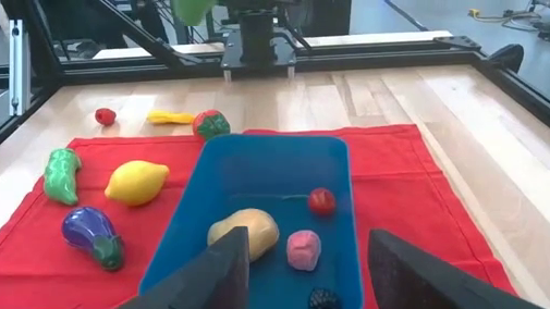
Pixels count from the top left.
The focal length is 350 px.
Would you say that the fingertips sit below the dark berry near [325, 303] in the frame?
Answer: no
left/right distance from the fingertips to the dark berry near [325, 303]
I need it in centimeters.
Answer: right 2.4 centimeters
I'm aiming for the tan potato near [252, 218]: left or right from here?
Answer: left
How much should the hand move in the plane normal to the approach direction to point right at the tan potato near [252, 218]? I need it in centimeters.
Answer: left 2.9 centimeters, then down 6.1 centimeters
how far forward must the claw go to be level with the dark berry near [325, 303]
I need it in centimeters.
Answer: 10.5 centimeters
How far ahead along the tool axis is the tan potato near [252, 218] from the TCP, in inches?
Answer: 6.4 inches
